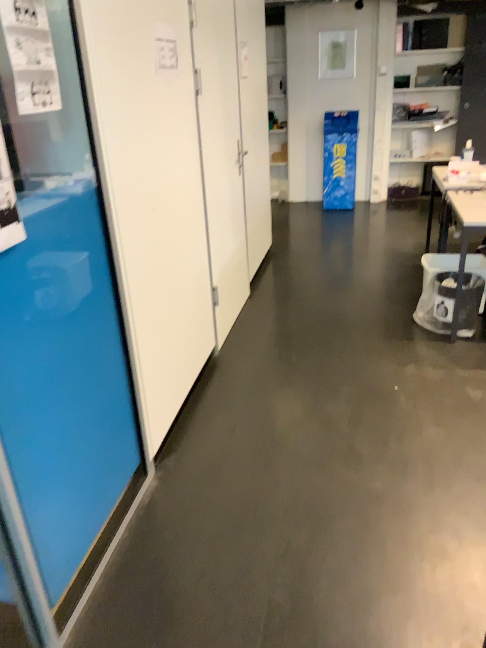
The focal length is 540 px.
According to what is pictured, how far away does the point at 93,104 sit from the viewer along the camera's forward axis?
5.74ft

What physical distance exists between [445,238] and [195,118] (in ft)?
6.37

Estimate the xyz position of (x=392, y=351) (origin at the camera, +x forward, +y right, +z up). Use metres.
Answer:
(3.15, 0.87, -0.20)

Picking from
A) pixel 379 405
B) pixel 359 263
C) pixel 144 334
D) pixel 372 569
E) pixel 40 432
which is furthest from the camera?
pixel 359 263

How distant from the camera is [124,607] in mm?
1694

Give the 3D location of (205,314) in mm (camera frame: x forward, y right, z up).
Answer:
(3045, -207, 17)

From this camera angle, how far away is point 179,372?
2641 mm

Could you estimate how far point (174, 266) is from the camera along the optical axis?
2479 millimetres

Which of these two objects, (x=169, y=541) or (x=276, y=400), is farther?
(x=276, y=400)

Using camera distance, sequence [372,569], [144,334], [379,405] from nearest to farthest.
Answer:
1. [372,569]
2. [144,334]
3. [379,405]

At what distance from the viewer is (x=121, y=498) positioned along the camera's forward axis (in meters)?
2.11

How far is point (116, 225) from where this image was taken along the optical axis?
1.88 meters

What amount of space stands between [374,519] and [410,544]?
155mm

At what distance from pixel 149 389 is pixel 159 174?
885 mm

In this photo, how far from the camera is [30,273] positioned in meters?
1.44

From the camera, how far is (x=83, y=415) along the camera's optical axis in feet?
5.76

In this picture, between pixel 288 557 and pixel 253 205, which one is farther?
pixel 253 205

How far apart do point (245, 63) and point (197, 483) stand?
9.53 feet

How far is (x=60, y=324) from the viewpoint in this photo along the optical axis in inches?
62.9

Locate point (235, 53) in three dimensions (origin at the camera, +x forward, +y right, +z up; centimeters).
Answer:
(346, -4, 168)

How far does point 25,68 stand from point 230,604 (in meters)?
1.63

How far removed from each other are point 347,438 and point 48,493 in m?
1.35

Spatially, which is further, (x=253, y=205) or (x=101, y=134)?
(x=253, y=205)
